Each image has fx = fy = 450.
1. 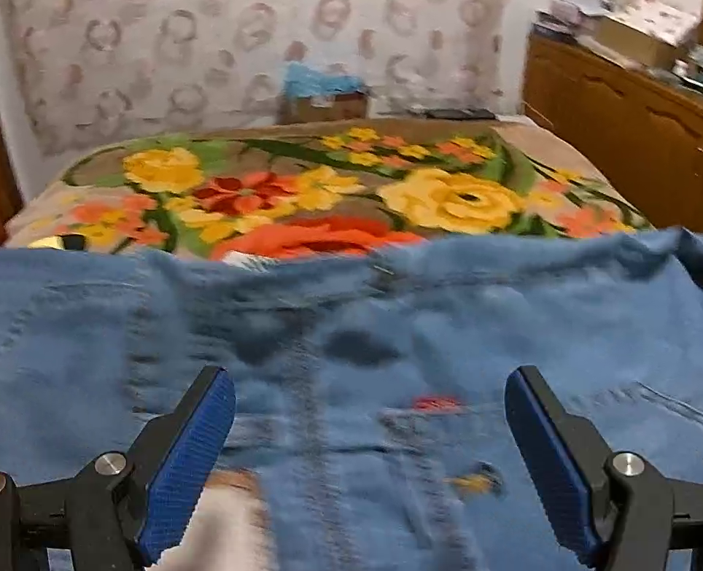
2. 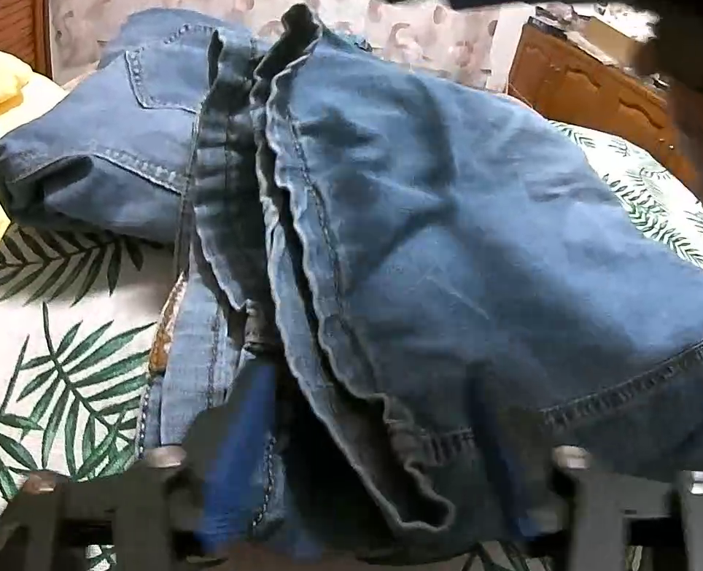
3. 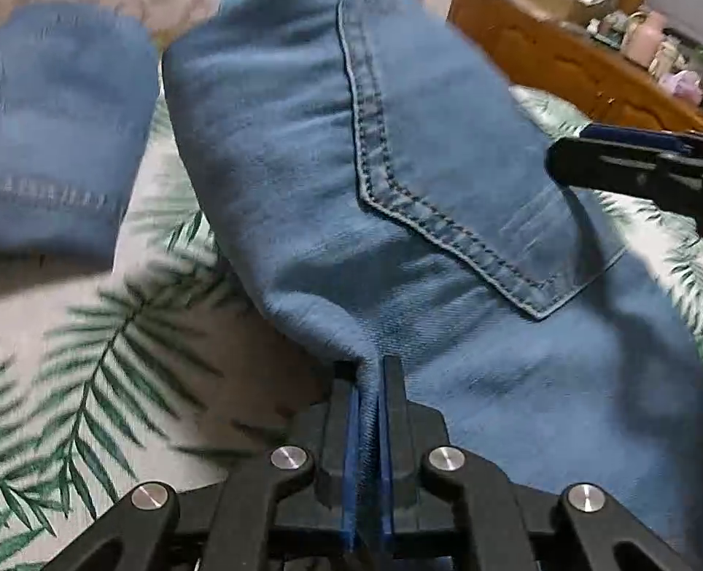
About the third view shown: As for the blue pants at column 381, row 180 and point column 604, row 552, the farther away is the blue pants at column 381, row 180.
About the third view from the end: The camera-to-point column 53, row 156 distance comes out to 156.7 centimetres.
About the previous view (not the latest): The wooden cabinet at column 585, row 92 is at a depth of 154.3 centimetres.
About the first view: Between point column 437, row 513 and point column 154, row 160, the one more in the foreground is point column 437, row 513.
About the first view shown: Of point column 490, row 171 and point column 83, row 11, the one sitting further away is point column 83, row 11.
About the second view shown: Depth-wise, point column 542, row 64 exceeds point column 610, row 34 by 34.8 centimetres.
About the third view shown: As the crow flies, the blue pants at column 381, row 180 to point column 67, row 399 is 13.8 centimetres.
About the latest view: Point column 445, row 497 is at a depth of 7.1 centimetres.
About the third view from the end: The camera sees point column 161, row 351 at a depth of 16.7 centimetres.
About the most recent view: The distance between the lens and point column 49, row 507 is 11.1 centimetres.
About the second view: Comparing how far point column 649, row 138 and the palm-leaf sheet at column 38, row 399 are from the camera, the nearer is the palm-leaf sheet at column 38, row 399.
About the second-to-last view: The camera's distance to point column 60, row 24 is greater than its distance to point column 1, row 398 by 128.6 centimetres.
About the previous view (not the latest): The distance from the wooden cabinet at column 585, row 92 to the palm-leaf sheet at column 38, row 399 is 195.5 centimetres.
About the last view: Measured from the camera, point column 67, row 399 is 14.1 centimetres away.
